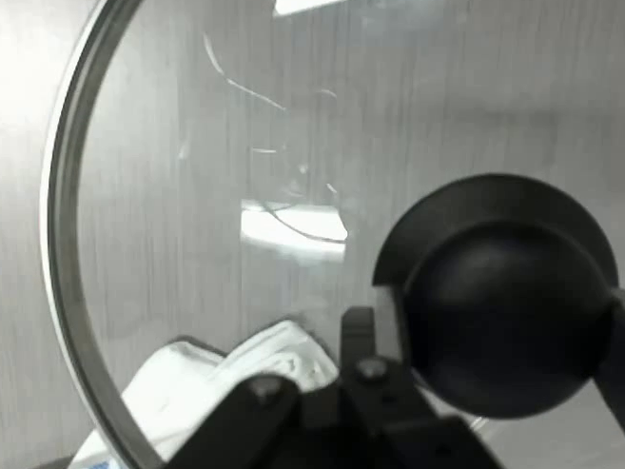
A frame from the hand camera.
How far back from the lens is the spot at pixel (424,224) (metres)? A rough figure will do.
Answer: around 0.16 metres
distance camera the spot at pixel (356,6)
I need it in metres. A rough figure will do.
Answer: around 0.29 metres
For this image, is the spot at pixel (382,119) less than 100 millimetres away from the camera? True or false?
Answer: false
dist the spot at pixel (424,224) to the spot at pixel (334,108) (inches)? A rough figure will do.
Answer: around 6 inches
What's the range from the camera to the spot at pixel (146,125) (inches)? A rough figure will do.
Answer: around 12 inches
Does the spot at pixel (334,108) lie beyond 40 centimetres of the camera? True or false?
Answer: false
